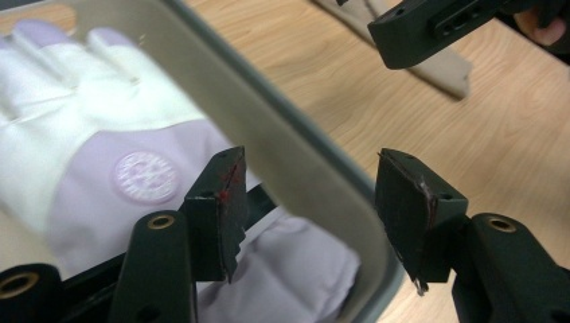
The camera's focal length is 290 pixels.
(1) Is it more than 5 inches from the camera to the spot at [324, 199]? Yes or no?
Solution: Yes.
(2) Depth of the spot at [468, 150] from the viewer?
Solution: 12.1 inches.
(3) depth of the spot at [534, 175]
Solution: 12.1 inches.
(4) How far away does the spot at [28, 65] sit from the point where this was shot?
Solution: 6.0 inches.
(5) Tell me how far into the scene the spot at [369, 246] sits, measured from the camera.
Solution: 6.1 inches.
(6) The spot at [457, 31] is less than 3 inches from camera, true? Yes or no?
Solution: No.
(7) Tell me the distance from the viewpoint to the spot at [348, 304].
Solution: 5.3 inches.
